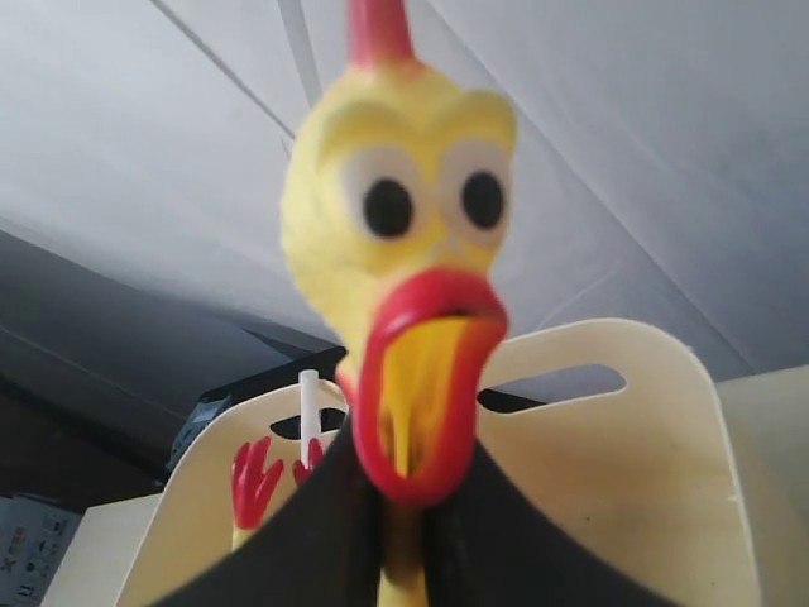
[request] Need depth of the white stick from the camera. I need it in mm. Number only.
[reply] 347
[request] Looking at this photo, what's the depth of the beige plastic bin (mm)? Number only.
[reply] 338
